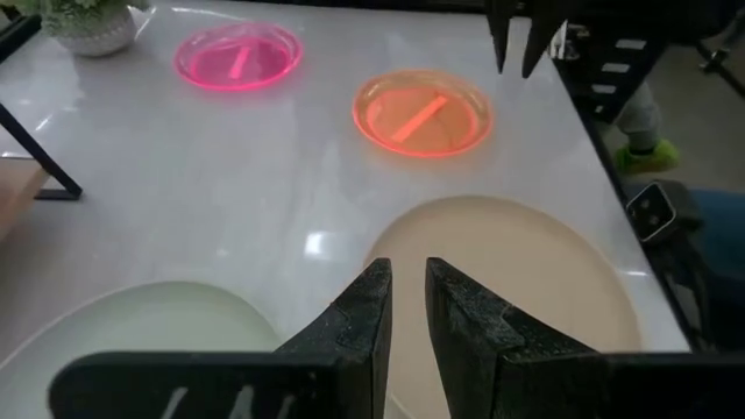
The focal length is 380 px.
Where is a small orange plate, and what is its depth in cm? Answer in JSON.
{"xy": [420, 111], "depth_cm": 44.5}
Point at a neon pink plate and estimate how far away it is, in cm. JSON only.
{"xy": [236, 57], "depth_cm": 50.4}
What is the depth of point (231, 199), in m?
0.36
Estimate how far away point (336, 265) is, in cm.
31.7
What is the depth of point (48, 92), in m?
0.44
